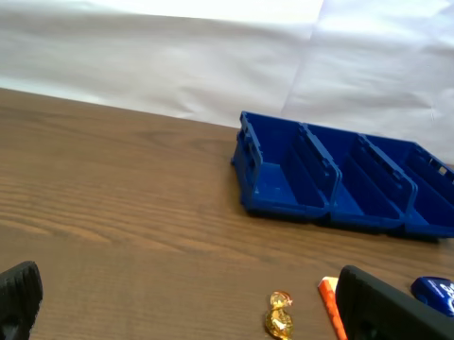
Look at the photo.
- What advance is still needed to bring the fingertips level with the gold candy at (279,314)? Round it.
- 11 cm
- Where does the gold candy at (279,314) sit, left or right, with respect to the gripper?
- right
